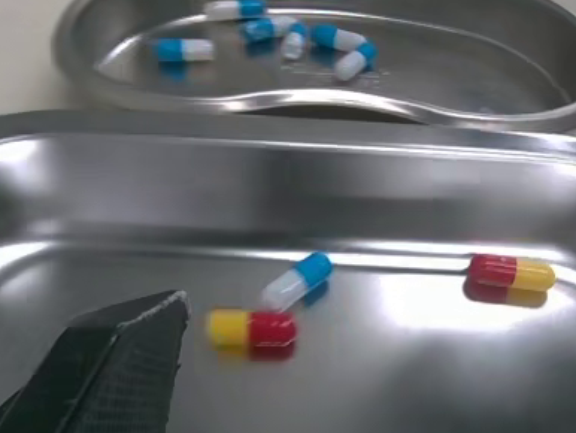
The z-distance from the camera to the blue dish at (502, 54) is 9.1 inches.
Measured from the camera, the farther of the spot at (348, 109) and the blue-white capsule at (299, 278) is the spot at (348, 109).
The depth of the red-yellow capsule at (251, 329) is 5.2 inches.
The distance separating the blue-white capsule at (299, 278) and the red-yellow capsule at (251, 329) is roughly 0.7 inches.
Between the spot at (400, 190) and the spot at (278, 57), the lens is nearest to the spot at (400, 190).
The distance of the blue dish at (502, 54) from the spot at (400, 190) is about 4.4 inches.
